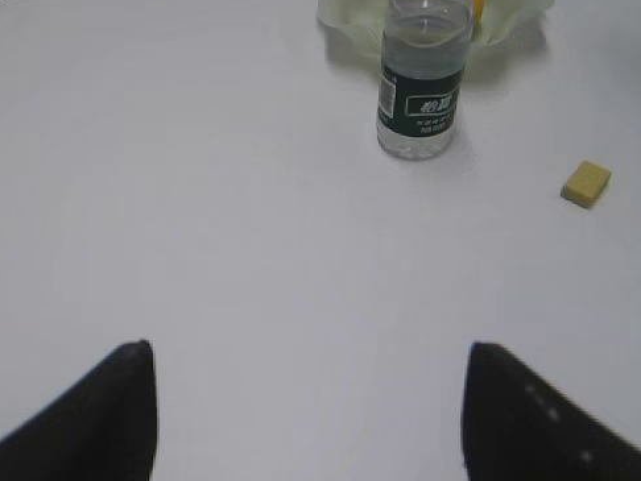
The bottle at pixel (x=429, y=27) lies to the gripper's right.
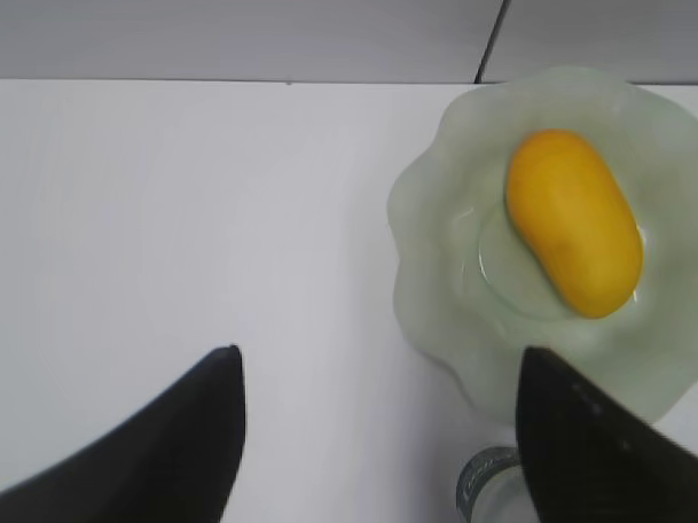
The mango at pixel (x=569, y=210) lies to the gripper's right.
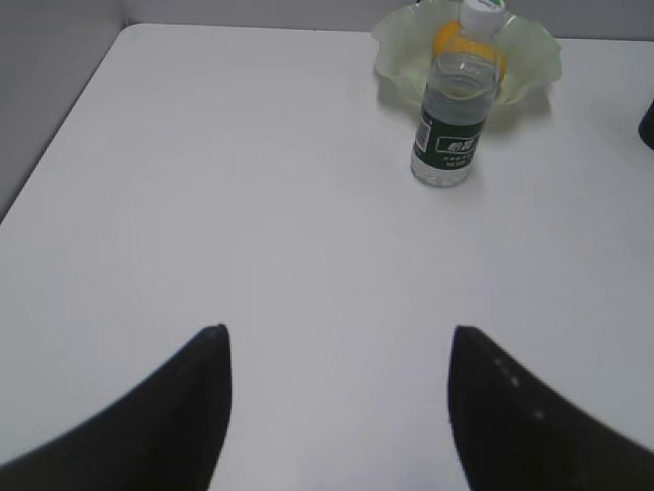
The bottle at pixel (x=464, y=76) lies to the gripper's right.
